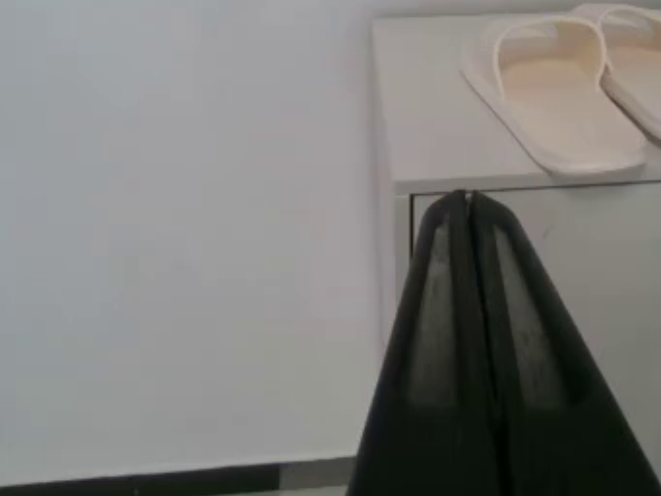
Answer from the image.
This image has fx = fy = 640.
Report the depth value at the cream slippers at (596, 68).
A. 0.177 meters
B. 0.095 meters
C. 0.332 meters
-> C. 0.332 meters
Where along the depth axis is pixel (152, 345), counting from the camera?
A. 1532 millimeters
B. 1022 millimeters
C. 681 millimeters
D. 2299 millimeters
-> C. 681 millimeters
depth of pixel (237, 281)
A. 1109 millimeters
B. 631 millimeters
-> B. 631 millimeters
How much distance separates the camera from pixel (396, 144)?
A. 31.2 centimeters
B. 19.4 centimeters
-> A. 31.2 centimeters
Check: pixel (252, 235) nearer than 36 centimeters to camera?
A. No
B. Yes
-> A. No
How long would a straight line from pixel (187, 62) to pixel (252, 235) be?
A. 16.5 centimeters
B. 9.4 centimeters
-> A. 16.5 centimeters
